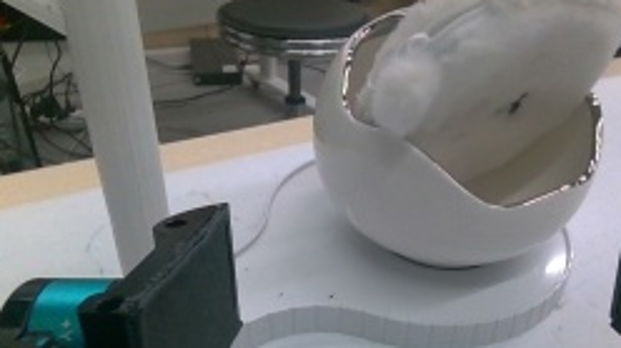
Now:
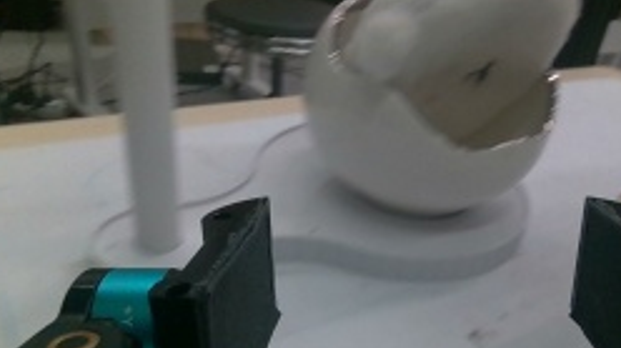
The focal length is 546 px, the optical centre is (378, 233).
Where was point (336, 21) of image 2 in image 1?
[348, 59]
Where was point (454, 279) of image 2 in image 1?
[491, 341]
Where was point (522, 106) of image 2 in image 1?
[561, 133]
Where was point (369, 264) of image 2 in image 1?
[395, 331]
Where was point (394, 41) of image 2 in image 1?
[413, 92]
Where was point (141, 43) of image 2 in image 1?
[117, 122]
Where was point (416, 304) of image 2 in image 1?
out of view
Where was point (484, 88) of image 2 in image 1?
[517, 119]
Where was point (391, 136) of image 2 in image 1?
[414, 194]
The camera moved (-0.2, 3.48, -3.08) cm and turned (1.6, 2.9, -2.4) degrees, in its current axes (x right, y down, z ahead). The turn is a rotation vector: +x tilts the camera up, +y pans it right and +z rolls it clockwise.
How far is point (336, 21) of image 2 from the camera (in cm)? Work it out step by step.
Same point in image 1: (348, 59)
Lens distortion: small
Without the rotation = (348, 59) rotated by (-1.6, -2.9, 2.4) degrees = (328, 73)
Shift in y = 73 − 21 = 52 px
Pixels from centre = 73 − 233 = -160 px
Depth = (focal length × move down − pixels from centre × move ahead) ÷ shift = (546 × 3.48 − (-160) × (-3.08)) ÷ 52 = (1900.08 − 492.8) ÷ 52 = 1407.28 ÷ 52 = 27.1 cm
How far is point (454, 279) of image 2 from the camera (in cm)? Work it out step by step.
Same point in image 1: (491, 341)
Lens distortion: small
Without the rotation = (491, 341) rotated by (-1.6, -2.9, 2.4) degrees = (458, 360)
Shift in y = 360 − 279 = 81 px
Pixels from centre = 360 − 233 = 127 px
Depth = (focal length × move down − pixels from centre × move ahead) ÷ shift = (546 × 3.48 − 127 × (-3.08)) ÷ 81 = (1900.08 − (-391.16)) ÷ 81 = 2291.24 ÷ 81 = 28.3 cm
